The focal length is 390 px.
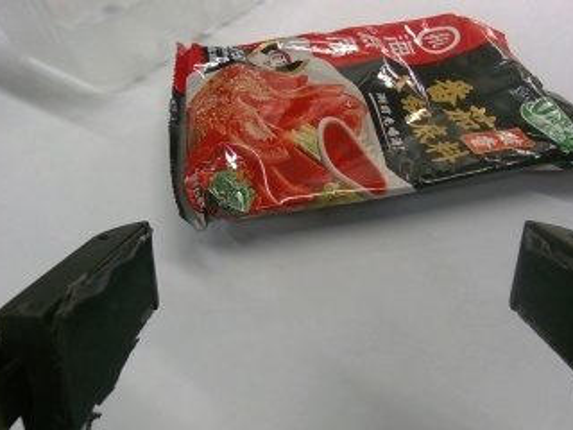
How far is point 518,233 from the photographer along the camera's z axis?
7.25 inches

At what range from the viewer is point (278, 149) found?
185 mm

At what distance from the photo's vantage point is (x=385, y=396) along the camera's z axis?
145 mm

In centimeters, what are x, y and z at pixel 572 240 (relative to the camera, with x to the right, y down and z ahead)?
(5.8, 0.5, 7.7)

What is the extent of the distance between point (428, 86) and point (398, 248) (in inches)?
4.11

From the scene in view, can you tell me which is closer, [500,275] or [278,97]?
[500,275]

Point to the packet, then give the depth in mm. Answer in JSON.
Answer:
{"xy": [369, 115], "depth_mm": 205}

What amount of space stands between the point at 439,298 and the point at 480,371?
0.033m

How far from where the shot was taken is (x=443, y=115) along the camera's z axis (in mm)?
210

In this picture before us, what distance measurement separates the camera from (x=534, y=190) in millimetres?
200

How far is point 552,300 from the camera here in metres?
0.078

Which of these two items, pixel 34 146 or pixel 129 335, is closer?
pixel 129 335

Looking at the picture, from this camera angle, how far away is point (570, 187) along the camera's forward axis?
0.654 ft

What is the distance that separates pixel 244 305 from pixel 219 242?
38 millimetres

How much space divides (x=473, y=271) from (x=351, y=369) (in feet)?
0.238

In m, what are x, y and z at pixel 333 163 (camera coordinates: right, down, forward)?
(0.023, -0.024, 0.185)

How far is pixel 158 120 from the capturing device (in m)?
0.263

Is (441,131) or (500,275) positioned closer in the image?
(500,275)
